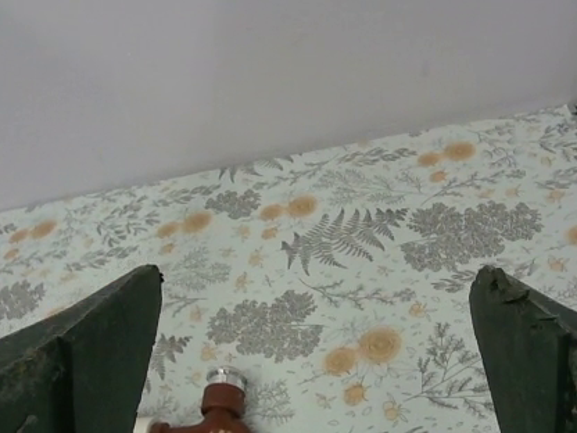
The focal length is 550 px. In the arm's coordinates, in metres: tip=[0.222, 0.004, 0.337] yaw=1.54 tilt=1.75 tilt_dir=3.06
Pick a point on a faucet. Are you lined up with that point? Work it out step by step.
Faucet: at (221, 428)
Spot straight below the gripper: below the picture
Error right in the picture: about -0.158 m
Error up in the picture: about 0.134 m
Picture right, in the arm's axes = (cos(yaw), sin(yaw)) = (cos(1.54), sin(1.54)) = (0.031, 1.000)
Picture up, in the arm's axes = (-sin(yaw), cos(yaw)) = (-1.000, 0.031)
Move = error right * picture right + error up * picture up = -0.158 * (0.031, 1.000) + 0.134 * (-1.000, 0.031) = (-0.139, -0.154) m
Target = tip + move = (0.222, 0.004) + (-0.139, -0.154) = (0.083, -0.150) m
Length of the move = sqrt((-0.139)^2 + (-0.154)^2) = 0.207 m
Lined up (within 0.02 m)? 0.207 >= 0.02, so no
